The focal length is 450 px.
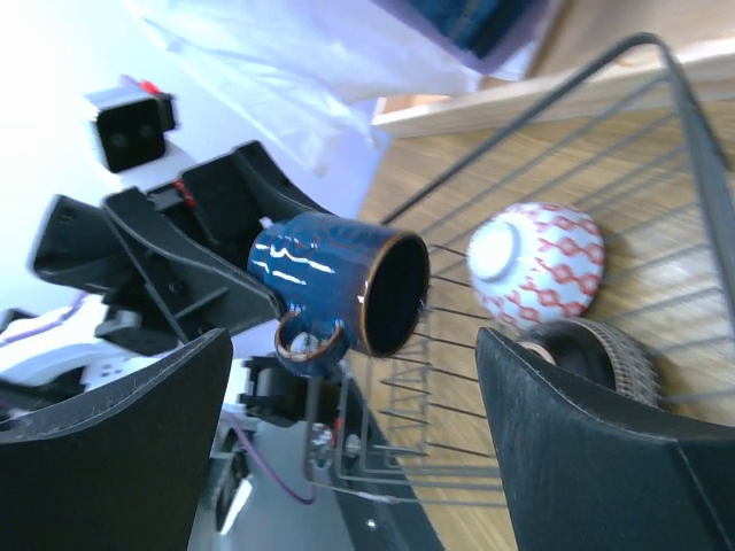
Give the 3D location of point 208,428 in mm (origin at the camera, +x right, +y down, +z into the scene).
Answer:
(-46, 43, 128)

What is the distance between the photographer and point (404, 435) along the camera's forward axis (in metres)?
0.518

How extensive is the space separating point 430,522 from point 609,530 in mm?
431

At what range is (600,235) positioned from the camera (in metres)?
0.344

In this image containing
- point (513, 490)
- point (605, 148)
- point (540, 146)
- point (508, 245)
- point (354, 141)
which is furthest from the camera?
point (354, 141)

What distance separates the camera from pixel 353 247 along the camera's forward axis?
0.672 ft

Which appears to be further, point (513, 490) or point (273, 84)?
point (273, 84)

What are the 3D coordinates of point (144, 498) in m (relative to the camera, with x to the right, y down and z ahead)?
(-0.047, 0.046, 0.092)

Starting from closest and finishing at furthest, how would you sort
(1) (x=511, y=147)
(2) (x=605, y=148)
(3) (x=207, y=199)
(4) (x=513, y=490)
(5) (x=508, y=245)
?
(4) (x=513, y=490) → (3) (x=207, y=199) → (5) (x=508, y=245) → (2) (x=605, y=148) → (1) (x=511, y=147)

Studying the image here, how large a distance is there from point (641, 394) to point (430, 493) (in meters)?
0.265

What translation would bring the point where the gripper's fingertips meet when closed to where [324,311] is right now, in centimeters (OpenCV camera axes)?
(-1.5, -0.4, 5.7)

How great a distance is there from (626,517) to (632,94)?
378 mm

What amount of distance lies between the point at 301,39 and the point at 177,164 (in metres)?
0.234

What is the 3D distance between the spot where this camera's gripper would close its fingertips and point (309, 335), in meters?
0.077

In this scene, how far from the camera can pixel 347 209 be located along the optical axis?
0.849m

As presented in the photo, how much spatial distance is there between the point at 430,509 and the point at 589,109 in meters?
0.411

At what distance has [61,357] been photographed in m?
0.447

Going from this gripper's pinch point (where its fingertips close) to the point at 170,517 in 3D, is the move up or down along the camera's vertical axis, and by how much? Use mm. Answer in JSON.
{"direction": "down", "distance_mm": 36}

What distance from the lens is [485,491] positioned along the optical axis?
39.9cm

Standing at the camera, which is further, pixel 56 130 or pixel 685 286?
pixel 56 130

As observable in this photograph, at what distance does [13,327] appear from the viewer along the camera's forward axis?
47.7 cm

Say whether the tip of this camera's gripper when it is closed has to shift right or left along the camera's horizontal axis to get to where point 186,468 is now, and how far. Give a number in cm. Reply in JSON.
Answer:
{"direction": "left", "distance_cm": 4.0}

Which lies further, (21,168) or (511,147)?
(21,168)

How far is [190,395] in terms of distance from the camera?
11.5cm

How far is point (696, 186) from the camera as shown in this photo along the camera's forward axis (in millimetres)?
203

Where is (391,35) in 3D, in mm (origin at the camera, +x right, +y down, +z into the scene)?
(23, -270, 498)

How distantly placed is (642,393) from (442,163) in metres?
0.420
